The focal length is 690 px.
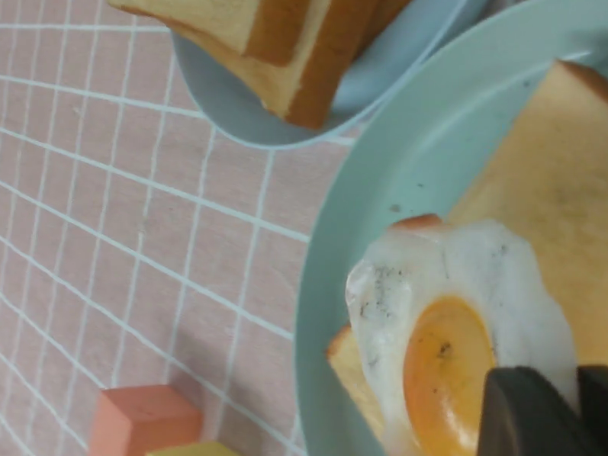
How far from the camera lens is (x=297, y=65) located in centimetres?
22.5

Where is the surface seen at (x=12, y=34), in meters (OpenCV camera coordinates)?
(-0.227, -0.151, 0.540)

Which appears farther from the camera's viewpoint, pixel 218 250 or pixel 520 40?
pixel 218 250

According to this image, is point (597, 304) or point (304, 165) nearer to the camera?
point (597, 304)

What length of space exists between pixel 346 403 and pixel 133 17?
0.26 meters

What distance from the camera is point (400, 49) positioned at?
0.24 m

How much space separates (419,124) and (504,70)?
0.099 ft

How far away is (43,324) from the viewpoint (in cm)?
45.4

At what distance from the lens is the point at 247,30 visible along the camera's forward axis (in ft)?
0.72

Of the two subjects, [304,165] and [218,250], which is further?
[218,250]

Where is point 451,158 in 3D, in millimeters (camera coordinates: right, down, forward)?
(46, -22, 220)

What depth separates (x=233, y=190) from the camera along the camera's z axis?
31.0 centimetres

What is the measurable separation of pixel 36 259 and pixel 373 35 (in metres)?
0.32

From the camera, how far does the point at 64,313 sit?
17.03 inches

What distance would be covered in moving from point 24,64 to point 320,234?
1.228 ft

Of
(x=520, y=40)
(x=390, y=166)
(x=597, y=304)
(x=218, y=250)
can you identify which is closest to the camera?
(x=597, y=304)

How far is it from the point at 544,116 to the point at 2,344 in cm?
44.9

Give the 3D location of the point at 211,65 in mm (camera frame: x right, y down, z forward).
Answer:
(-41, -73, 312)

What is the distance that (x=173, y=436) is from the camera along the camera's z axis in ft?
1.00

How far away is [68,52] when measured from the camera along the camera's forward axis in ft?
1.51

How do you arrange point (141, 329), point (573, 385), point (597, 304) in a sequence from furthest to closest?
point (141, 329) > point (597, 304) > point (573, 385)

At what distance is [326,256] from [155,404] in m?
0.13

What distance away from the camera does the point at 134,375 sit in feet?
1.19
